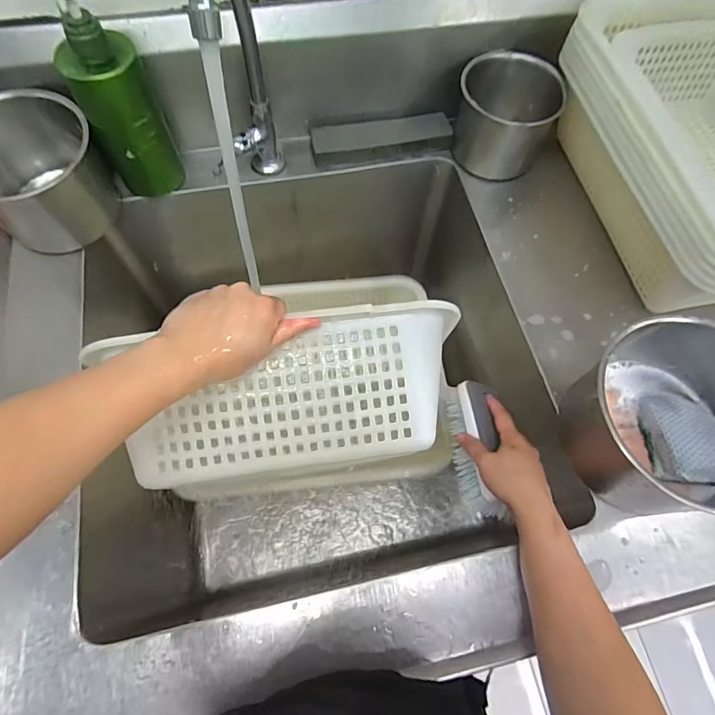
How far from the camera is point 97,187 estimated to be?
0.53 meters

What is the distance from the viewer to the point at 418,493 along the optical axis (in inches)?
31.44

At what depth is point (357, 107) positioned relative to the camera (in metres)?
0.62

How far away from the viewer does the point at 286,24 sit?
51.7 centimetres

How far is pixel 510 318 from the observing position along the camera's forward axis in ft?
1.85

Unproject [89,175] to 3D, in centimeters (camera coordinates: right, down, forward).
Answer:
(-31.2, -21.1, 51.2)

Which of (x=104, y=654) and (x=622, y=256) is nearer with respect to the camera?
(x=104, y=654)

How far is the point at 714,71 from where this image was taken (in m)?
0.60

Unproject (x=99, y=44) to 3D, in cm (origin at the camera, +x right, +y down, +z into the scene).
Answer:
(-26.3, -31.9, 44.9)

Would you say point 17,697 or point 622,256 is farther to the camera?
point 622,256

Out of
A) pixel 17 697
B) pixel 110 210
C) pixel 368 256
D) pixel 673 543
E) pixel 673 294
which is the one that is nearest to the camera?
pixel 17 697

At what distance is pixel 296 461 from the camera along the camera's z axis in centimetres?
38.0

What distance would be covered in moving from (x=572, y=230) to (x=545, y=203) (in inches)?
2.17

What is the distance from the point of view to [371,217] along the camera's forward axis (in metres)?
0.74

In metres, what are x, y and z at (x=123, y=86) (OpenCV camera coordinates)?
(-0.251, -0.291, 0.473)

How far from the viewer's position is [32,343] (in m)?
0.53

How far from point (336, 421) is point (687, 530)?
1.234 ft

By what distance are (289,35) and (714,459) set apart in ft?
2.10

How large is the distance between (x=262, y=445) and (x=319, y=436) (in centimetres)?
4.8

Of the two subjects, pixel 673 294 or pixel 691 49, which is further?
pixel 691 49

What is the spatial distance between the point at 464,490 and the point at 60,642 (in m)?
0.41

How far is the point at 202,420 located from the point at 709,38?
2.574 feet

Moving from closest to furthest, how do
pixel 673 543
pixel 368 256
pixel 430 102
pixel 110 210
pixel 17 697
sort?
pixel 17 697, pixel 673 543, pixel 110 210, pixel 430 102, pixel 368 256
